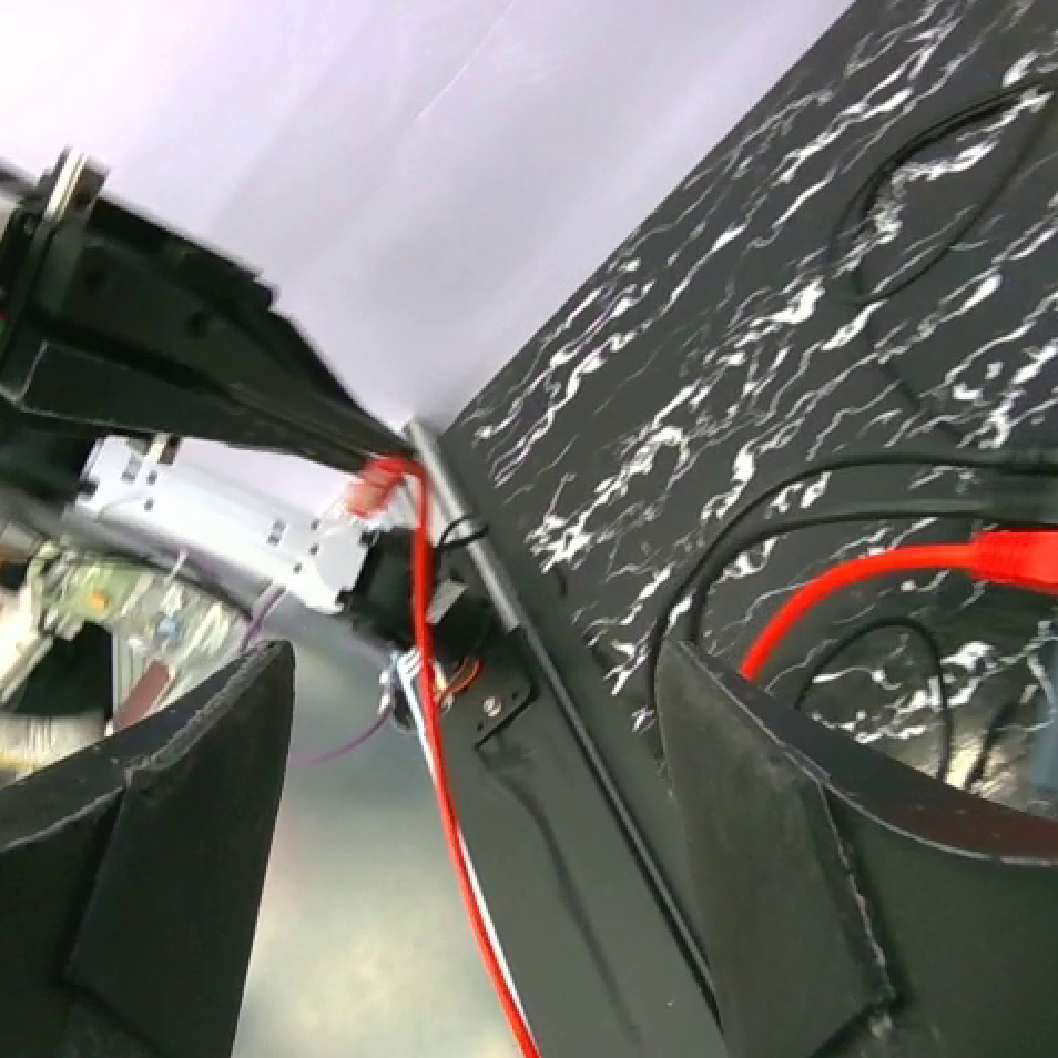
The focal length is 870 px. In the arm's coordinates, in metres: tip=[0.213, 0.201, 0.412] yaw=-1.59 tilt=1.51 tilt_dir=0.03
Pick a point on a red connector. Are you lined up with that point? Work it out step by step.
Red connector: at (1045, 564)
Going straight down, the gripper lands at: (1032, 967)
Gap right in the picture ≈ 0.081 m
Gap up in the picture ≈ 0.040 m
Picture right, in the arm's axes = (cos(yaw), sin(yaw)) = (cos(-1.59), sin(-1.59)) = (-0.019, -1.000)
Picture up, in the arm's axes = (-sin(yaw), cos(yaw)) = (1.000, -0.019)
Move = gap right × picture right + gap up × picture up = 0.081 × (-0.019, -1.000) + 0.040 × (1.000, -0.019) = (0.038, -0.082) m
New position = tip + move = (0.213, 0.201) + (0.038, -0.082) = (0.251, 0.119) m
Length of the move = √(0.038² + (-0.082)²) = 0.090 m
Lined up (within 0.02 m)? 0.090 ≥ 0.02, so no
